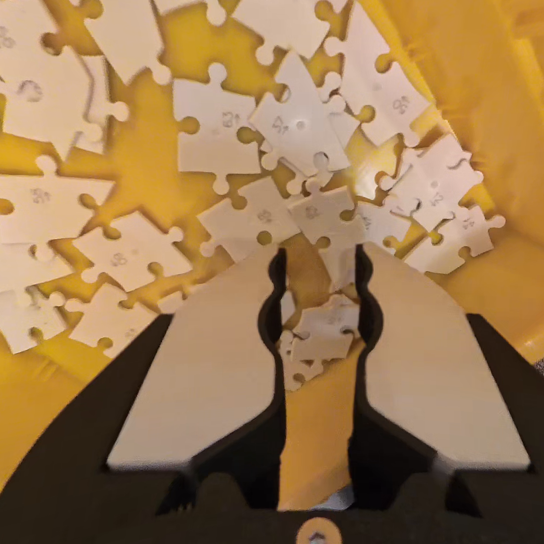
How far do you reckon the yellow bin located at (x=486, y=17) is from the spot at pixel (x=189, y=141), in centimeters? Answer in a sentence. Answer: The yellow bin located at (x=486, y=17) and the spot at pixel (x=189, y=141) sit about 9.2 cm from each other.
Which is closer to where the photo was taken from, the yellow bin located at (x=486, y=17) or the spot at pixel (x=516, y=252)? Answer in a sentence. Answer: Between the yellow bin located at (x=486, y=17) and the spot at pixel (x=516, y=252), the one that comes first in depth is the yellow bin located at (x=486, y=17).
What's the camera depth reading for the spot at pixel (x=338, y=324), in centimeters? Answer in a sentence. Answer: The spot at pixel (x=338, y=324) has a depth from the camera of 16.7 cm.
